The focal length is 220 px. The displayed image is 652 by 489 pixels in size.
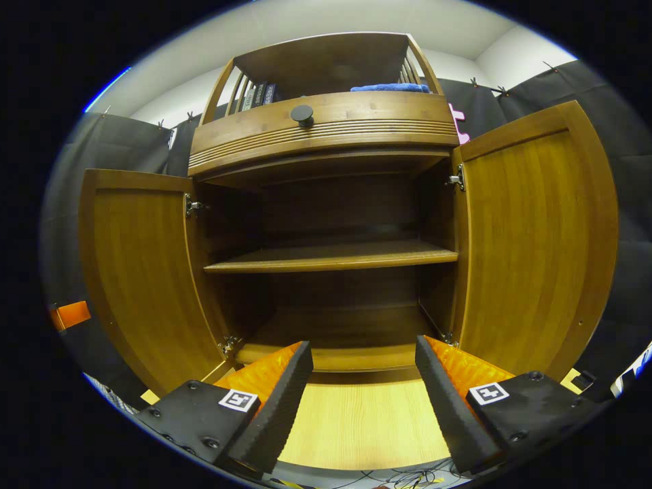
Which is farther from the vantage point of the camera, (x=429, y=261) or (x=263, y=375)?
(x=429, y=261)

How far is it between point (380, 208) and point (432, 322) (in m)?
0.47

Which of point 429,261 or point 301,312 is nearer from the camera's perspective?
point 429,261

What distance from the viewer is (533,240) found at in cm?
16.8

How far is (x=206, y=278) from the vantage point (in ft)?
1.50

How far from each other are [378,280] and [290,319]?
374 mm

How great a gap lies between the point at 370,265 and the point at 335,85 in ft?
2.46

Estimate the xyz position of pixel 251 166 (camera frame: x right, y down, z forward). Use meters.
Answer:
(-0.152, -0.173, 0.389)

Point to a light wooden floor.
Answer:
[362, 421]

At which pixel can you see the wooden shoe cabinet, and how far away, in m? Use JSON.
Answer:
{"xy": [329, 136], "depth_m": 0.344}

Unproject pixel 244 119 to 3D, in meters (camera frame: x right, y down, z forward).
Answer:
(-0.185, -0.300, 0.368)

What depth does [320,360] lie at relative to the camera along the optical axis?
479 mm

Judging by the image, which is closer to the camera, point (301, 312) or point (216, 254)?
point (216, 254)

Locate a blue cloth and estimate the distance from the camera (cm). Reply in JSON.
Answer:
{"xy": [389, 87], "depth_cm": 34.5}

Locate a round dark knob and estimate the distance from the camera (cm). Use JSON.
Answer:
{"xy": [302, 113], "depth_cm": 31.0}

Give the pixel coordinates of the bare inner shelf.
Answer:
[329,257]

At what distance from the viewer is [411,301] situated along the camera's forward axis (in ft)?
2.51

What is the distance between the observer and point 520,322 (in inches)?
7.17

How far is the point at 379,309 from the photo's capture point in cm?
77.8

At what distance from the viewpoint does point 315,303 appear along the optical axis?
2.762 ft

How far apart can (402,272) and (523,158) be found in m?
0.65

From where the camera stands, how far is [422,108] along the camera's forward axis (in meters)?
0.31
